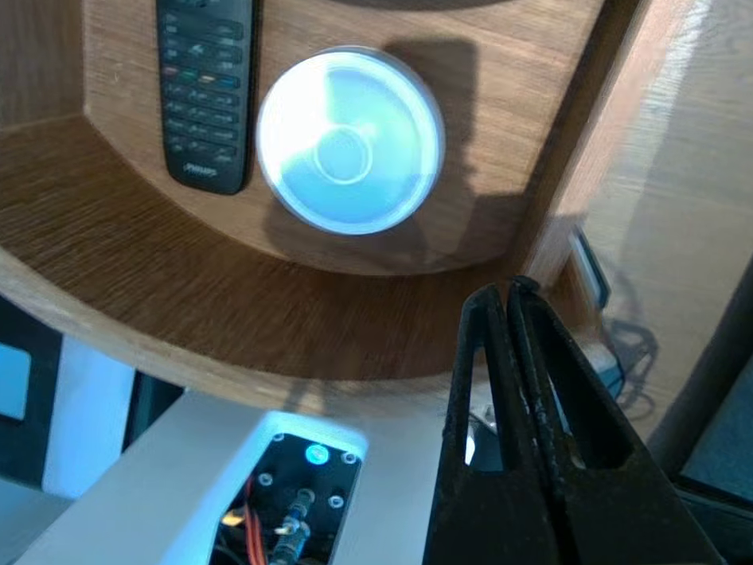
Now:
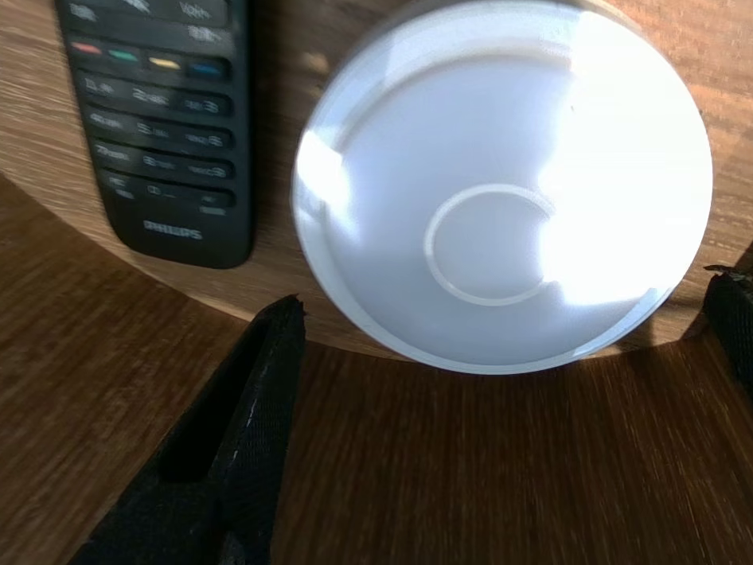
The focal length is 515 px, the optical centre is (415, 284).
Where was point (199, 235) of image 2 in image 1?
[215, 173]
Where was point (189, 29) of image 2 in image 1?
[222, 62]
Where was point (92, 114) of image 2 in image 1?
[168, 103]
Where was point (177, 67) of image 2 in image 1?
[214, 80]
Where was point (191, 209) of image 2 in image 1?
[213, 157]
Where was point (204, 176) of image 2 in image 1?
[221, 137]
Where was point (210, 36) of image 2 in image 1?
[231, 66]
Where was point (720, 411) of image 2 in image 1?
[498, 283]
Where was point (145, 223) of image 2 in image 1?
[187, 164]
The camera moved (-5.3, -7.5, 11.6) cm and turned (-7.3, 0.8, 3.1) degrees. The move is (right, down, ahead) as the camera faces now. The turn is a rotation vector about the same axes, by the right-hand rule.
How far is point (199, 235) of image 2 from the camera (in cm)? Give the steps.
In image 1: (215, 173)
Lens distortion: small
Corrected for the turn = (215, 173) rotated by (7.3, -0.8, -3.1) degrees = (192, 113)
Disparity in y = 113 − 235 = -122 px
Pixels from centre = 113 − 284 = -171 px
Depth = (focal length × move down − pixels from centre × move ahead) ÷ disparity = (515 × (-7.5) − (-171) × 11.6) ÷ (-122) = (-3862.5 − (-1983.6)) ÷ (-122) = -1878.9 ÷ (-122) = 15.4 cm
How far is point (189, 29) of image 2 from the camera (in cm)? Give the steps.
In image 1: (222, 62)
Lens distortion: small
Corrected for the turn = (222, 62) rotated by (7.3, -0.8, -3.1) degrees = (186, -10)
Disparity in y = -10 − 29 = -39 px
Pixels from centre = -10 − 284 = -294 px
Depth = (focal length × move down − pixels from centre × move ahead) ÷ disparity = (515 × (-7.5) − (-294) × 11.6) ÷ (-39) = (-3862.5 − (-3410.4)) ÷ (-39) = -452.1 ÷ (-39) = 11.6 cm
